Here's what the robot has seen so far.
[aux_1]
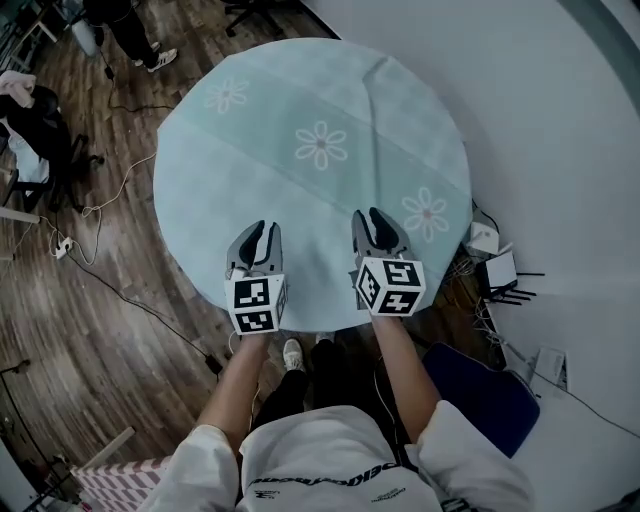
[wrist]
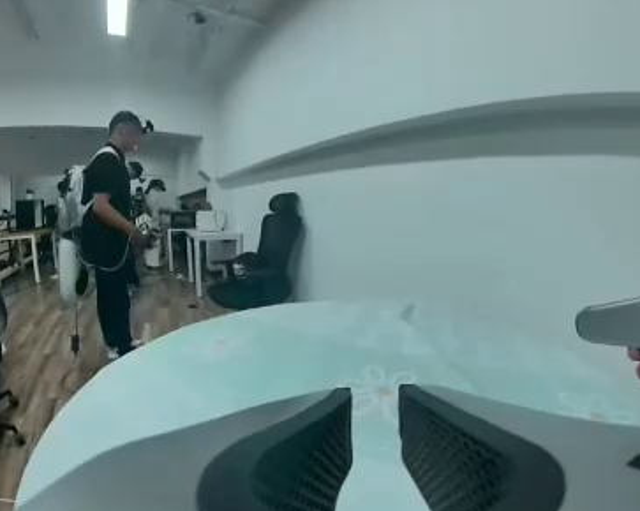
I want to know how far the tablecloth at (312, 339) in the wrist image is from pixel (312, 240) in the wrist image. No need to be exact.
5 ft
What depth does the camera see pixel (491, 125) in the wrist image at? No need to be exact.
3 ft
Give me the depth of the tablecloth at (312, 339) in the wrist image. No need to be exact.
2 ft
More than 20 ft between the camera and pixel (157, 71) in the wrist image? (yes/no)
no
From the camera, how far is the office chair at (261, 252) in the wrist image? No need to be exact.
7 ft
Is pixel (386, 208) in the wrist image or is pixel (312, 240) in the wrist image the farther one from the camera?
pixel (312, 240) in the wrist image
